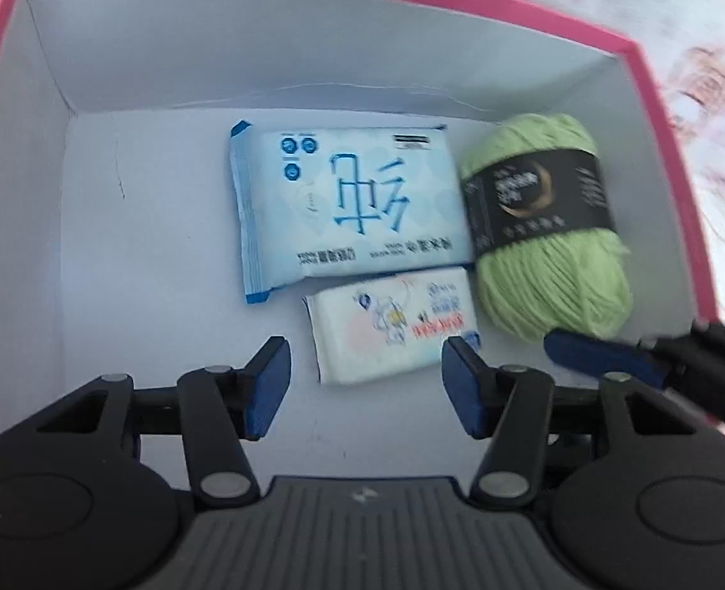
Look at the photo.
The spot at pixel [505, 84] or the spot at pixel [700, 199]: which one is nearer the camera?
spot at pixel [505, 84]
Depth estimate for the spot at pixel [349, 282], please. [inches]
8.7
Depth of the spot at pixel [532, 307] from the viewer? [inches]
8.2
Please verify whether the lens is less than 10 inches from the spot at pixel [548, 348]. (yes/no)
yes
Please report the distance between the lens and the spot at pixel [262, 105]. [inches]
8.7
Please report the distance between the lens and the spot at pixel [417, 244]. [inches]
9.0
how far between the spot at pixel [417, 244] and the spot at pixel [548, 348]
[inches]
3.1
